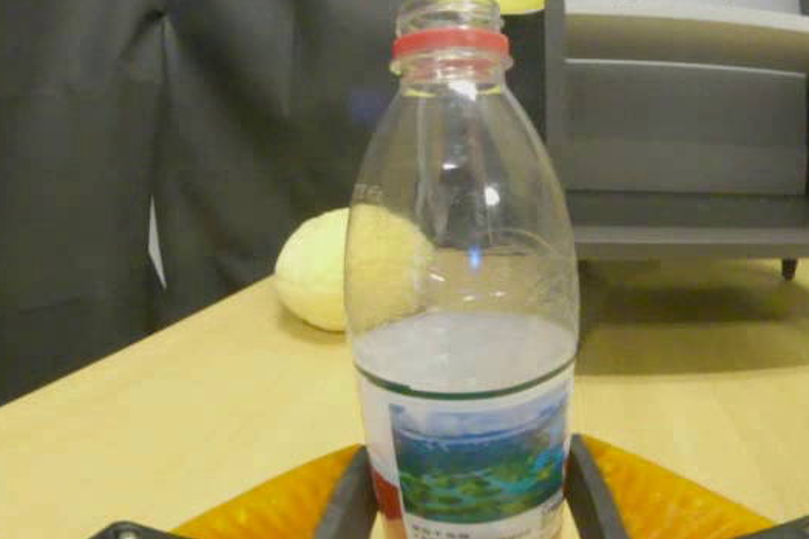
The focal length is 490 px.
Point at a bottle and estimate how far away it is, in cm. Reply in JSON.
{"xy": [457, 227], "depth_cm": 10.7}
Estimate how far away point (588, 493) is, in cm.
10.5
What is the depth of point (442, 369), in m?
0.102
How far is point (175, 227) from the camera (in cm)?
90.4
